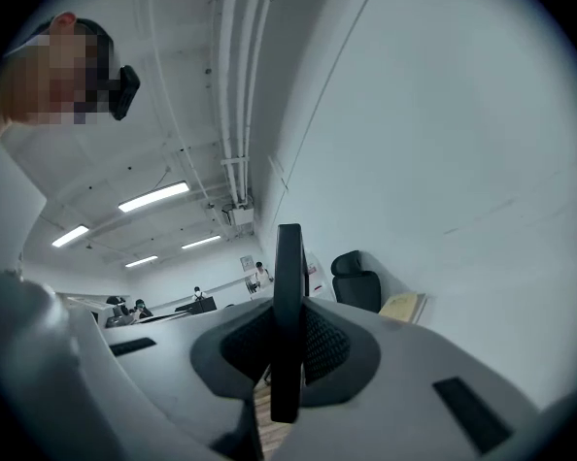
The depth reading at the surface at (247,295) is 509 centimeters.
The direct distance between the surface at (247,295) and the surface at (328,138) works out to 550 centimeters.
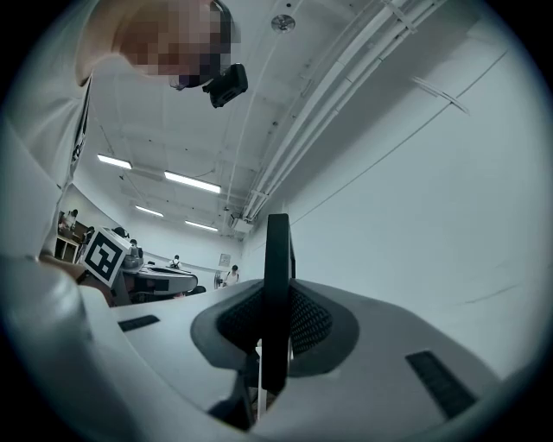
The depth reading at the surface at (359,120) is 109 centimeters.
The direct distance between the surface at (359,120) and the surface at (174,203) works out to 572 centimeters.
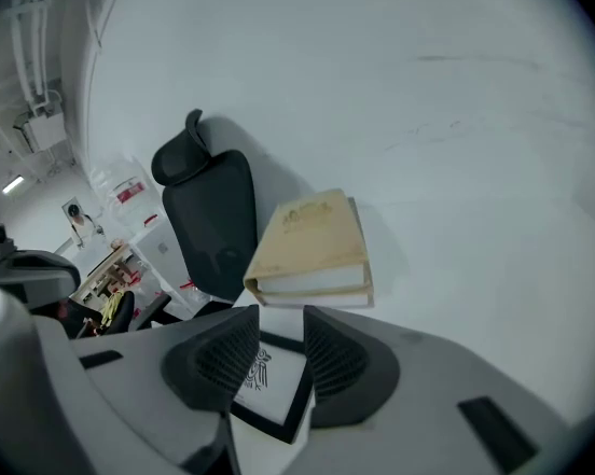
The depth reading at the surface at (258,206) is 54 centimeters.
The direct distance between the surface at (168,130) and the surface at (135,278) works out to 145 centimeters.
